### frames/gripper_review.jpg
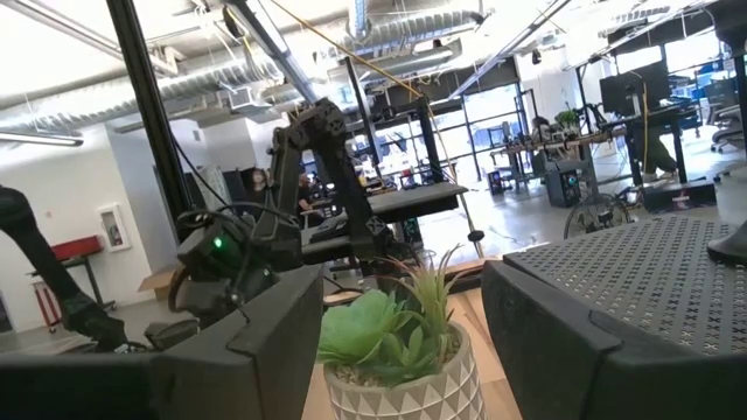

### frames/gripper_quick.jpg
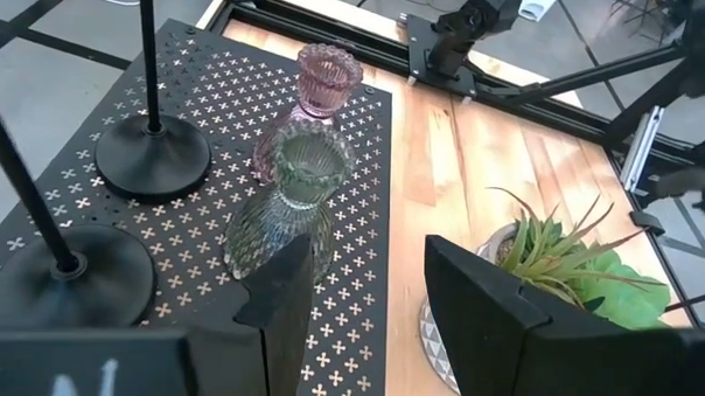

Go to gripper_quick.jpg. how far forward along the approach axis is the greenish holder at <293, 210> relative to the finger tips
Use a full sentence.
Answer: The axial distance from the jaws to the greenish holder at <293, 210> is 3.0 inches.
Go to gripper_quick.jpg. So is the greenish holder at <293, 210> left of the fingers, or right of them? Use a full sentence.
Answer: In the photo, the greenish holder at <293, 210> is found to the left of the gripper.
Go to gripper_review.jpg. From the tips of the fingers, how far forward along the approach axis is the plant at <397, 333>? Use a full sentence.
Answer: The forward offset of the plant at <397, 333> from the gripper's fingertips along the gripper's pointing direction is 6.4 inches.
